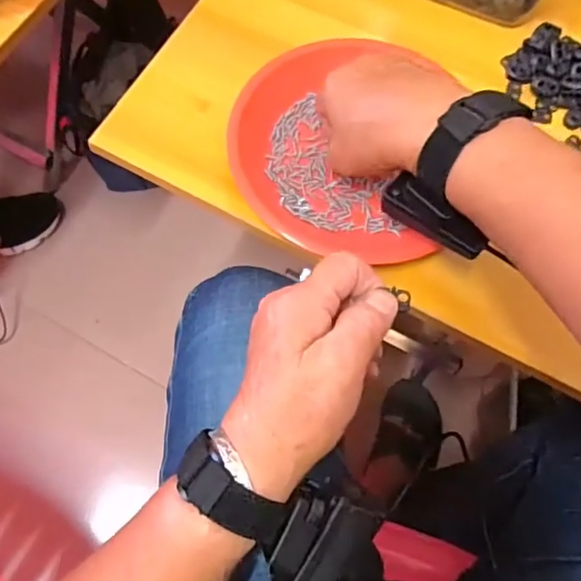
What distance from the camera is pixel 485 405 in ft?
2.882

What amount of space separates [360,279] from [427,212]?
0.089 meters

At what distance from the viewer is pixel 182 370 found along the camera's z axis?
407mm

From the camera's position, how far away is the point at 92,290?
879mm

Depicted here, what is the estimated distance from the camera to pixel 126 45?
0.860 m

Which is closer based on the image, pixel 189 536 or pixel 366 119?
pixel 189 536

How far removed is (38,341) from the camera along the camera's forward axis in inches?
32.87

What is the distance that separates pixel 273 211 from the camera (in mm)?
398

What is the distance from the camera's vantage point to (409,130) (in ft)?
1.059

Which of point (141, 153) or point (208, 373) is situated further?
point (141, 153)

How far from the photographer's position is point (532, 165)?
0.289 metres

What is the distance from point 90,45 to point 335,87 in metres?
0.621

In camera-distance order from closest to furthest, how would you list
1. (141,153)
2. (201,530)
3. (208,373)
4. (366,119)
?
(201,530)
(366,119)
(208,373)
(141,153)

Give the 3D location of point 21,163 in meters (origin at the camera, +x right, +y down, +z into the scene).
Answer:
(-0.502, -0.237, 0.945)

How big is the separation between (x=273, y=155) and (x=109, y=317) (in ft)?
1.807

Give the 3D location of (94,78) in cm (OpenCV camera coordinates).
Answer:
(-32.4, -35.0, 84.7)

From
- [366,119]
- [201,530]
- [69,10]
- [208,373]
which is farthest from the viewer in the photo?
[69,10]

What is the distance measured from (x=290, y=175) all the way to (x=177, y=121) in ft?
0.361

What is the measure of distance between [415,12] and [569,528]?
1.459 feet

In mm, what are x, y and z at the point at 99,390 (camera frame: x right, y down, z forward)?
(-304, 158, 832)

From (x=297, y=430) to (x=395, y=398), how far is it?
63.7cm

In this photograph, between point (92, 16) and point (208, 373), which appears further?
point (92, 16)

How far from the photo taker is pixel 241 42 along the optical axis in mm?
458
